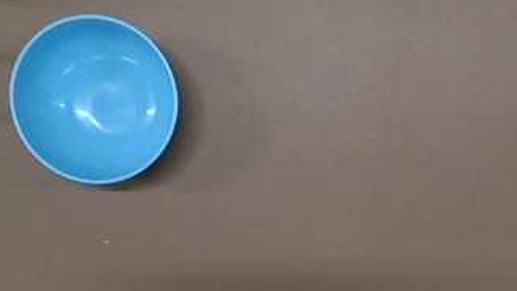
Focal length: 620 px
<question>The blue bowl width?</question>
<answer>roughly 133 mm</answer>
